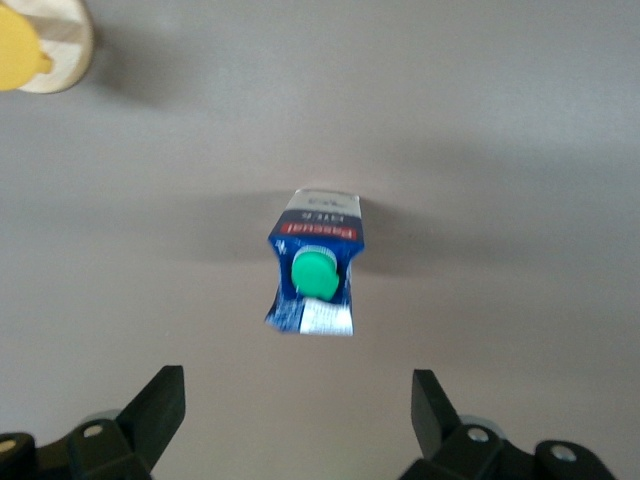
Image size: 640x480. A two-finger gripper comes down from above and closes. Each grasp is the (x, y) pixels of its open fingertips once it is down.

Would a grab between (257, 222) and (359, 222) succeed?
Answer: No

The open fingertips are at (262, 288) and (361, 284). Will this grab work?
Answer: Yes

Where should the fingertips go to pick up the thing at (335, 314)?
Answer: [[267, 271], [364, 276]]

